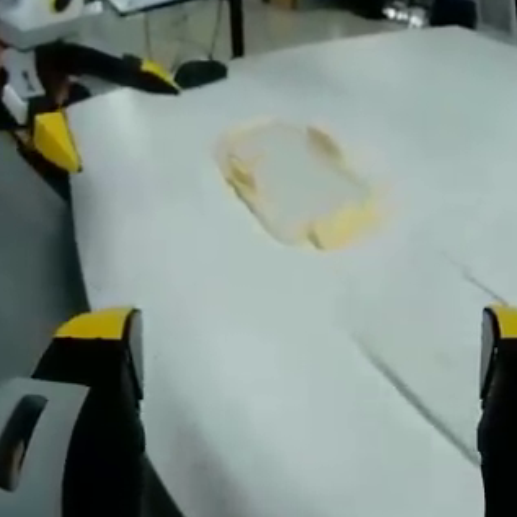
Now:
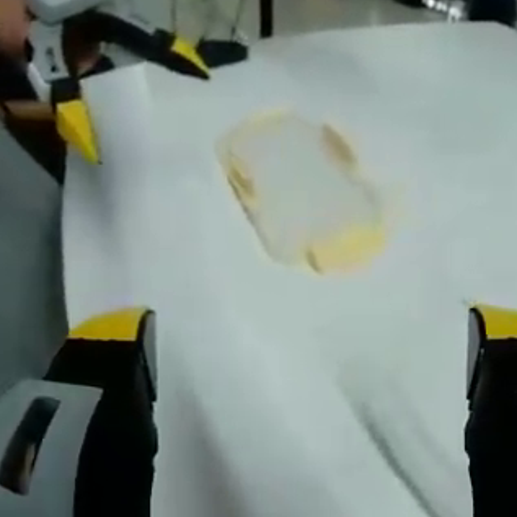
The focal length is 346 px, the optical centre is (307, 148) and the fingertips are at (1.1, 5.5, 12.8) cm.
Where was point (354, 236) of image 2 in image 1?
[349, 218]
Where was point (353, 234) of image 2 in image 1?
[348, 216]
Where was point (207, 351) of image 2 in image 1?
[223, 324]
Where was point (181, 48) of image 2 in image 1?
[154, 68]
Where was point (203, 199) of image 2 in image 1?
[203, 197]
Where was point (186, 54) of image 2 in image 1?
[160, 74]
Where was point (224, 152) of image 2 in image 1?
[222, 155]
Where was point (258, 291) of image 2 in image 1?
[268, 269]
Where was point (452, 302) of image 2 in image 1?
[444, 267]
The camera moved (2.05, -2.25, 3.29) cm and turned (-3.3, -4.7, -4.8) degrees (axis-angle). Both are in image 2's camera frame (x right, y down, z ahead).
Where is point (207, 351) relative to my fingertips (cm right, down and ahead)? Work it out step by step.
In image 1: (223, 324)
Lens distortion: too large to triangulate
Depth ≈ 18.4 cm
Right of the camera ≈ -6.3 cm
Down from the camera ≈ 12.8 cm
Offset = (right, down, depth) - fingertips = (-6.3, 12.8, 18.4) - (1.1, 5.5, 12.8) = (-7.4, 7.3, 5.6) cm
Would the fingertips close on that exact spot? no
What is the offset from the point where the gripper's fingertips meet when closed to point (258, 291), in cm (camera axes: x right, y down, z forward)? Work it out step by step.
In image 1: (268, 269)
Lens distortion: large, but it mostly cancels out here
Corrected for the turn = (268, 269) rotated by (3.3, 4.7, 4.8) degrees = (288, 244)
Shift in y = 244 - 291 = -47 px
Pixels from centre = 244 - 148 = 96 px
Depth = (focal length × move down - pixels from centre × move ahead) / shift = (346 × (-2.25) - 96 × 3.29) / (-47) = (-778.5 - 315.84) / (-47) = -1094.34 / (-47) = 23.3 cm
Right of the camera ≈ -3.5 cm
Down from the camera ≈ 10.3 cm
Offset = (right, down, depth) - fingertips = (-3.5, 10.3, 23.3) - (1.1, 5.5, 12.8) = (-4.6, 4.8, 10.5) cm
Would the fingertips close on that exact spot? no
